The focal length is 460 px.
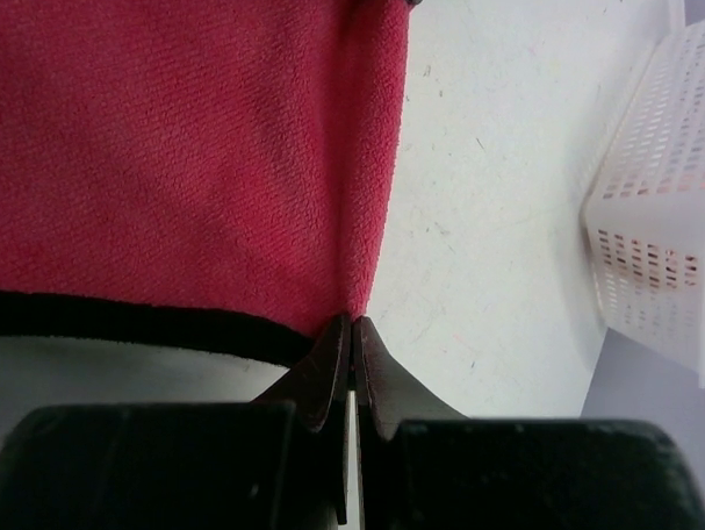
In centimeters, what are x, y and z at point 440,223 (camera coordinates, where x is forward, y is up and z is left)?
(24.7, 2.2, -4.8)

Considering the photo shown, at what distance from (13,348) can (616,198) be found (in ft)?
1.348

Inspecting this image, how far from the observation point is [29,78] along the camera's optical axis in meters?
0.104

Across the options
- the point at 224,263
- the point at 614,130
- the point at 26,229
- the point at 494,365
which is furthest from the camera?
the point at 614,130

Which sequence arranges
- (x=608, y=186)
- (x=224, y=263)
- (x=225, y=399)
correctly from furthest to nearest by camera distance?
(x=608, y=186), (x=225, y=399), (x=224, y=263)

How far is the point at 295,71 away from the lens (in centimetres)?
14.8

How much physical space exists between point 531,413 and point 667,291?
0.154 m

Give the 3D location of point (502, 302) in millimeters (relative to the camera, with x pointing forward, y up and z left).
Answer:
(317, -26, -105)

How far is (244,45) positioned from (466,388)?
0.244 metres

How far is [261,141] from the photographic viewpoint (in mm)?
147

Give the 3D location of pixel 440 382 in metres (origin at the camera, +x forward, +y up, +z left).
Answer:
(0.275, -0.072, -0.053)

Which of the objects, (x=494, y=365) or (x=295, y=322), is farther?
(x=494, y=365)

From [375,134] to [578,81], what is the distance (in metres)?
0.285

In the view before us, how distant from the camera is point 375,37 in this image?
14.9 cm

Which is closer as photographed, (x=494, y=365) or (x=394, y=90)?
(x=394, y=90)

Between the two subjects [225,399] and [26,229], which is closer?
[26,229]

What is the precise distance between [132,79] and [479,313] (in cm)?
23.8

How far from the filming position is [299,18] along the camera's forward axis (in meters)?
0.147

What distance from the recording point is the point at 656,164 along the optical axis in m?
0.370

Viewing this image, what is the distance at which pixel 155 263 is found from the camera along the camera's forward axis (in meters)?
0.129

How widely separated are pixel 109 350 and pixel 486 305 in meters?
0.232

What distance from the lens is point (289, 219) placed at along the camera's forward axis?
15.0 centimetres

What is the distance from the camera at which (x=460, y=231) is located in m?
0.262
